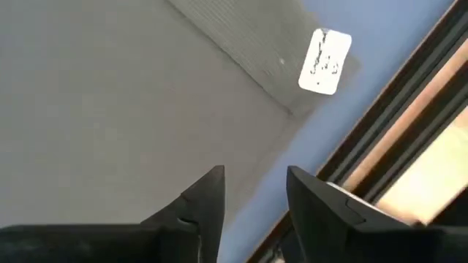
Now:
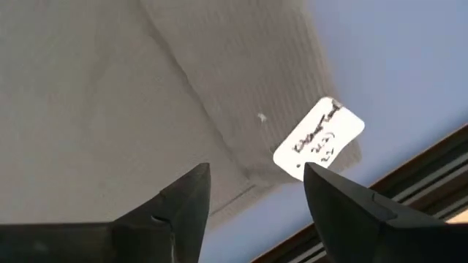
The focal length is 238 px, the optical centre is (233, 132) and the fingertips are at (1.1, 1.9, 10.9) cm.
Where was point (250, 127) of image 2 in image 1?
[276, 70]
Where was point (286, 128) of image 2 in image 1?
[300, 61]
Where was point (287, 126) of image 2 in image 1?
[300, 59]
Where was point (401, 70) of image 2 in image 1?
out of view
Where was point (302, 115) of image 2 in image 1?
[306, 48]
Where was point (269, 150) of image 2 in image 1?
[296, 82]
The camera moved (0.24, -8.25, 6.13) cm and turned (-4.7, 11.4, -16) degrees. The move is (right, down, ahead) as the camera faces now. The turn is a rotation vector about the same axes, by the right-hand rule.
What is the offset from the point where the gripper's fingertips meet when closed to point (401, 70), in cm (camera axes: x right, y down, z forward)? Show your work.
Same point in image 1: out of view, so can't triangulate
Depth by eye ≈ 15.7 cm
Right of the camera = (x - centre x) · depth / focal length = (401 - 233) · 15.7 / 238 = 11.1 cm
Down from the camera = (y - centre y) · depth / focal length = (70 - 132) · 15.7 / 238 = -4.1 cm
From the fingertips = (right, down, depth) - fingertips = (11.1, -4.1, 15.7) - (1.1, 1.9, 10.9) = (10.0, -6.0, 4.8) cm
Would the fingertips close on that exact spot? no
